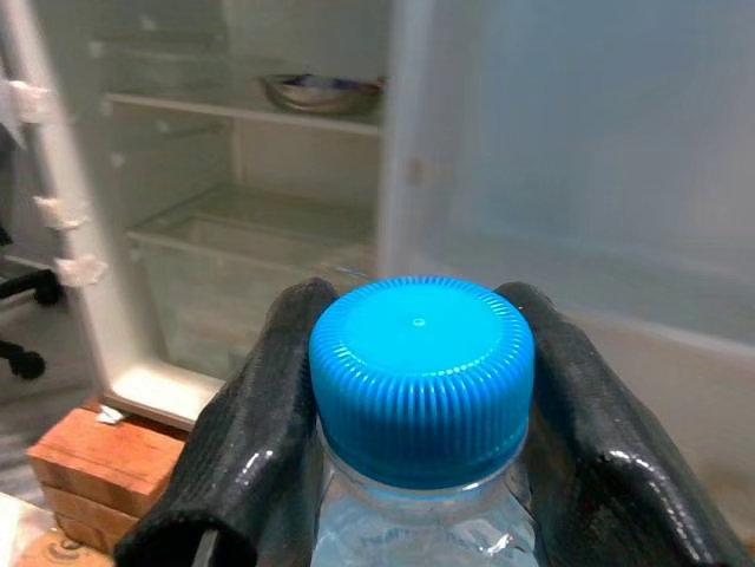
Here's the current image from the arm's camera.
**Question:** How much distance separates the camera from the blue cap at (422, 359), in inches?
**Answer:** 2.5 in

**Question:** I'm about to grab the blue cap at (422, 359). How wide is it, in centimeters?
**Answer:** 3.0 cm

